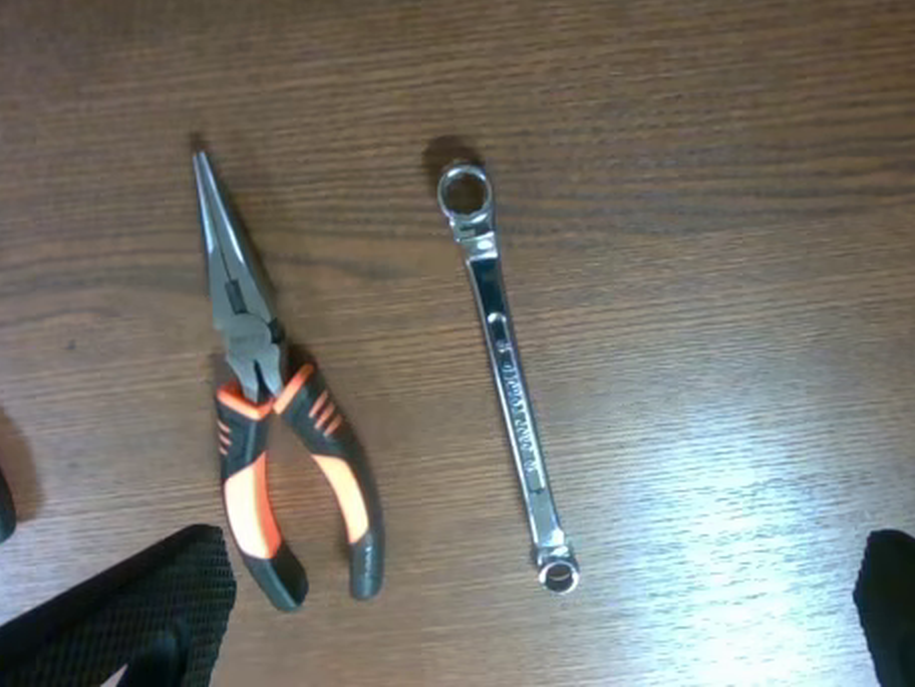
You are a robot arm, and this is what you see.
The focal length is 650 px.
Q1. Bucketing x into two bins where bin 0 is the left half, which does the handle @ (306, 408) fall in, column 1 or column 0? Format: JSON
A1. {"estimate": "column 0"}

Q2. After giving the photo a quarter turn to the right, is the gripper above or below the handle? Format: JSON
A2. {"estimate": "below"}

